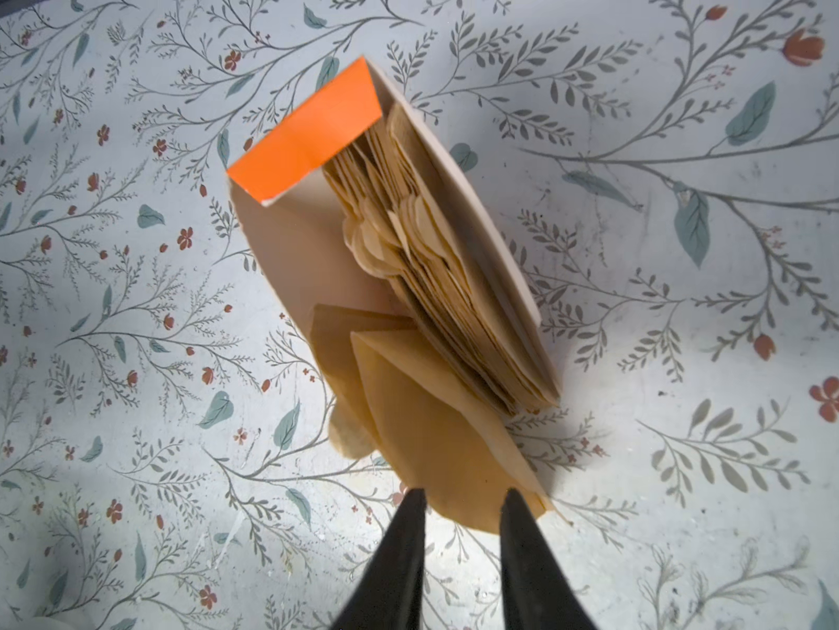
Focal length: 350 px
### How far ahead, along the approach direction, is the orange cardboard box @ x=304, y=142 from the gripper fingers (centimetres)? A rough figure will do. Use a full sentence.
Projected onto the approach axis, the distance from the fingertips to the orange cardboard box @ x=304, y=142 comes to 5 centimetres.

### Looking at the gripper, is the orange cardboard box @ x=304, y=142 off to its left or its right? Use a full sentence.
To reach the orange cardboard box @ x=304, y=142, the hand has to go left.

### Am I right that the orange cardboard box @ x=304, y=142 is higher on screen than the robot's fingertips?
Yes.

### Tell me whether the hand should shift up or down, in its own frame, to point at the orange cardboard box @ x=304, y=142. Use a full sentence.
To aim directly at the orange cardboard box @ x=304, y=142, the end effector must shift, in its own frame, up.

